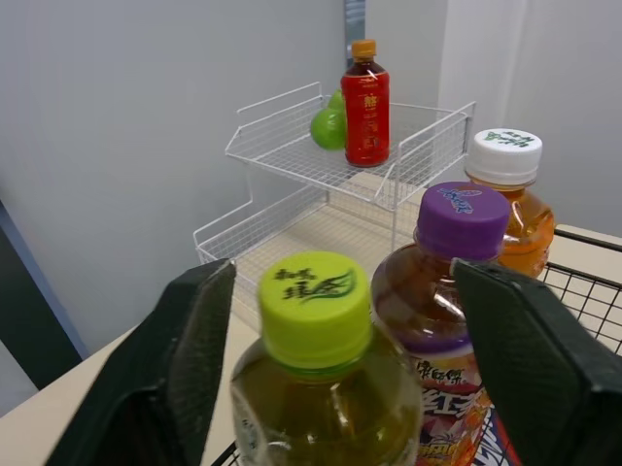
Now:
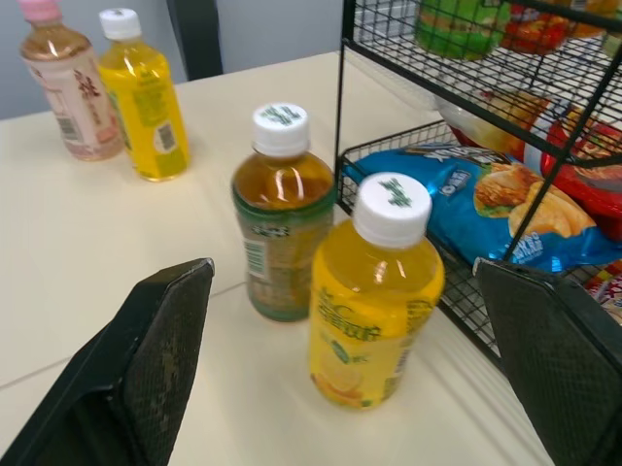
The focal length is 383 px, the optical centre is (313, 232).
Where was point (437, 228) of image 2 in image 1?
out of view
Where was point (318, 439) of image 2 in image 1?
out of view
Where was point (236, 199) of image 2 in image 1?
out of view
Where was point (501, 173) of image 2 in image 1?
out of view
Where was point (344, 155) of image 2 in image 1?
out of view
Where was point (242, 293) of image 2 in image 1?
out of view
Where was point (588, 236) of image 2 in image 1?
out of view
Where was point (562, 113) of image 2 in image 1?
out of view
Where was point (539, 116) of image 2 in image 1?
out of view
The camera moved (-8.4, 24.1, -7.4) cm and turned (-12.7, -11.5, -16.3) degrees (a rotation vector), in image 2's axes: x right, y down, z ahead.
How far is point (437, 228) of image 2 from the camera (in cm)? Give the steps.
Same point in image 1: out of view, so can't triangulate
Estimated depth ≈ 28.1 cm
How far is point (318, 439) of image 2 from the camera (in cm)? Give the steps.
Same point in image 1: out of view, so can't triangulate
Estimated depth ≈ 23.0 cm
